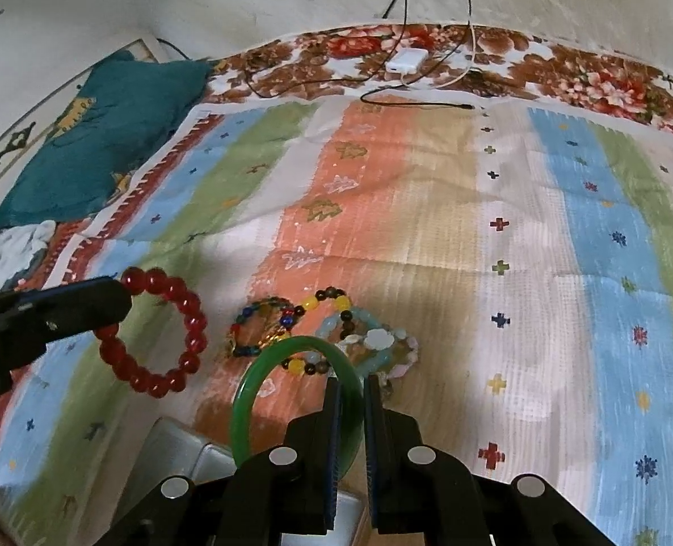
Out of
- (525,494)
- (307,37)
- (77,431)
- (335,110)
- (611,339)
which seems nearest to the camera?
(525,494)

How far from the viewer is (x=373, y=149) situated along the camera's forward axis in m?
0.47

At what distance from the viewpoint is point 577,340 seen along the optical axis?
9.15 inches

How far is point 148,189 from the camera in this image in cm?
54.5

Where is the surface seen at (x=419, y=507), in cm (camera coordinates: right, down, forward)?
(1.7, 5.1, 6.2)

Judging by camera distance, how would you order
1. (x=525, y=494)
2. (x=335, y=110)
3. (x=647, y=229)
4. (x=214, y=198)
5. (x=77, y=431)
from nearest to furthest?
(x=525, y=494) < (x=77, y=431) < (x=647, y=229) < (x=214, y=198) < (x=335, y=110)

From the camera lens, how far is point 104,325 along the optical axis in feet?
0.40

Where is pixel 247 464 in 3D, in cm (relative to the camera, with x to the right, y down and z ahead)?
(-2.1, 4.4, 7.0)

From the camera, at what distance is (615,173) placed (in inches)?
14.67

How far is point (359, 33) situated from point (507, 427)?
95.8 cm

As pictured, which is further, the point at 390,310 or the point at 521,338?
the point at 390,310

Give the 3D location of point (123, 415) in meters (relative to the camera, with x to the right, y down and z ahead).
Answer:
(-0.199, 0.125, 0.259)

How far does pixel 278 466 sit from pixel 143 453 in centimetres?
17.2

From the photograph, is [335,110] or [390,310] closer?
[390,310]

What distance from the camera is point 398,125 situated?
1.638ft

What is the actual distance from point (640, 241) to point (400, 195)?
0.944 ft

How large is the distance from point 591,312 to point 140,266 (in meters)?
0.50

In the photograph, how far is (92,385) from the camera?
288 mm

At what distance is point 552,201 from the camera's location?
1.097ft

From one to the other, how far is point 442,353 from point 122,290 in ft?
0.73

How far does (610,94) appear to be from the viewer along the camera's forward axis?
1.676 ft

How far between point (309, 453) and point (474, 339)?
0.709 ft
